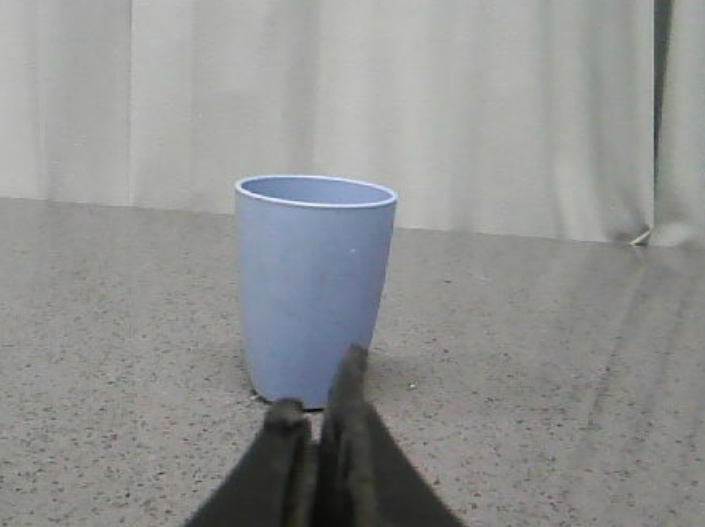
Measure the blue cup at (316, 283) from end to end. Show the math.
Physical span ≈ 12.1 cm
Edges: (316, 176), (316, 408)
Span in pixels = 408 - 176 = 232 px
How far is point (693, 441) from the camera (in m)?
0.383
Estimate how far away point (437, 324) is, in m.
0.521
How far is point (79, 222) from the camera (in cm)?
72.8
